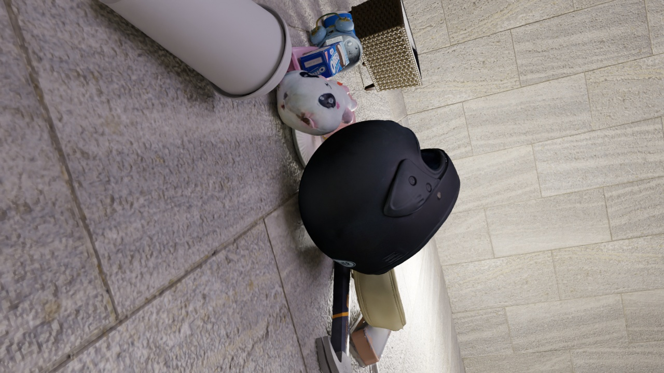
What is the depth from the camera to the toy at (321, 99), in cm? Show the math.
Opposite edges: (276, 103), (357, 103)
Real size across the line of sight ≈ 15.1 cm
Size in the image = 357 - 276 = 81 px
Focal length ≈ 480 px
Depth = focal length * real size / size in the image = 480 * 15.1 / 81 = 89.5 cm
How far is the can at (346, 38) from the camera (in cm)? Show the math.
Opposite edges: (331, 14), (349, 69)
Real size across the line of sight ≈ 16.2 cm
Size in the image = sqrt((349 - 331)^2 + (69 - 14)^2) = 58 px
Depth = focal length * real size / size in the image = 480 * 16.2 / 58 = 134.1 cm
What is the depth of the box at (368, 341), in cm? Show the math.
Opposite edges: (382, 328), (361, 366)
Real size across the line of sight ≈ 9.6 cm
Size in the image = sqrt((382 - 361)^2 + (366 - 328)^2) = 43 px
Depth = focal length * real size / size in the image = 480 * 9.6 / 43 = 107.2 cm
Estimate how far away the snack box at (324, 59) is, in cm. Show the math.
Opposite edges: (302, 69), (346, 53)
Real size across the line of sight ≈ 10.3 cm
Size in the image = sqrt((346 - 302)^2 + (69 - 53)^2) = 47 px
Depth = focal length * real size / size in the image = 480 * 10.3 / 47 = 105.2 cm
